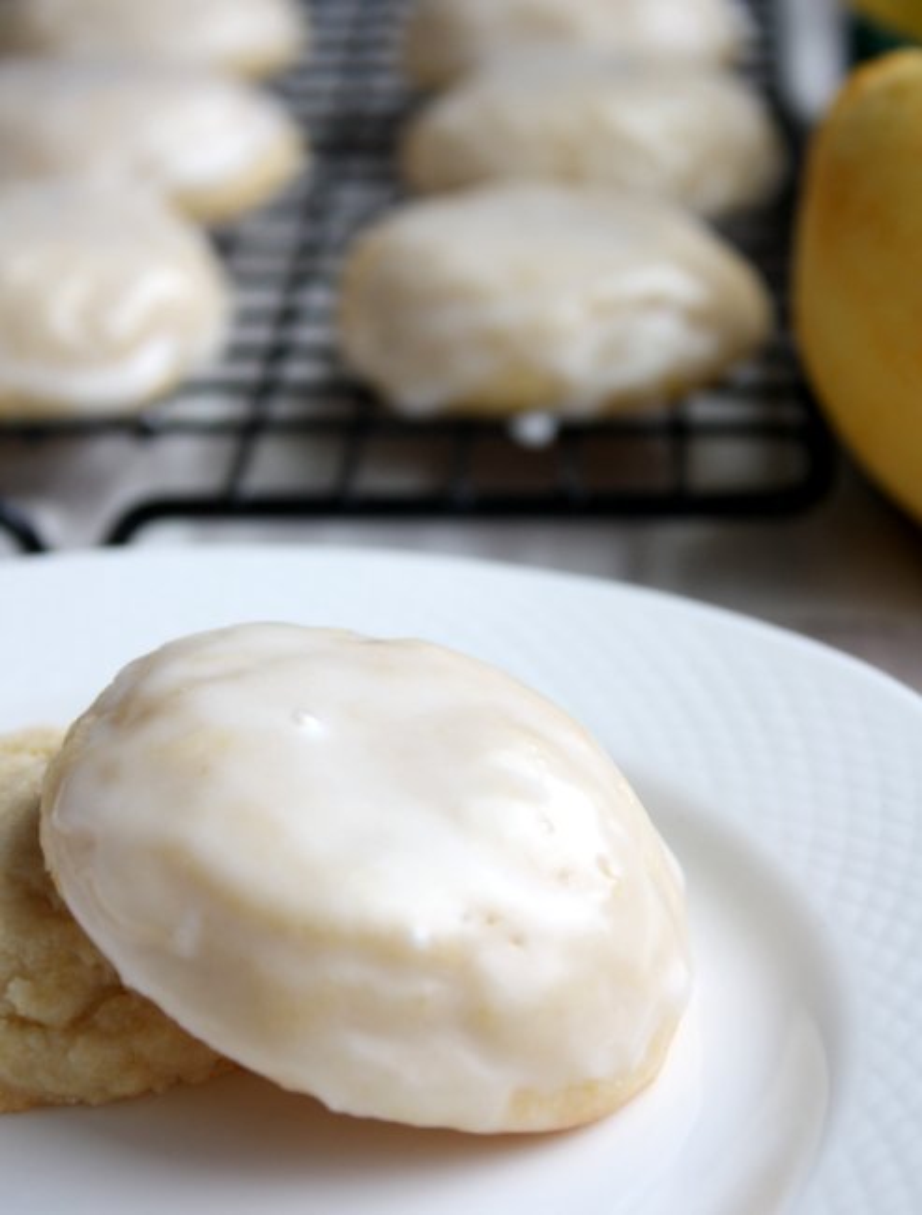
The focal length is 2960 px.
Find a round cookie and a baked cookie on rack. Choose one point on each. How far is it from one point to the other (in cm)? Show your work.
Round cookie: pixel (373, 877), depth ≈ 26.8 cm
Baked cookie on rack: pixel (545, 301), depth ≈ 44.2 cm
Difference in the image plane ≈ 7.3 cm
Depth difference = 44.2 - 26.8 = 17.4 cm
Total distance = √(difference in the image plane² + depth difference²) = √(7.3² + 17.4²) = 18.9 cm
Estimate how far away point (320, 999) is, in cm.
26.7
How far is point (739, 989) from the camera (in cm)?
29.9
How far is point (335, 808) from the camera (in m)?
0.271
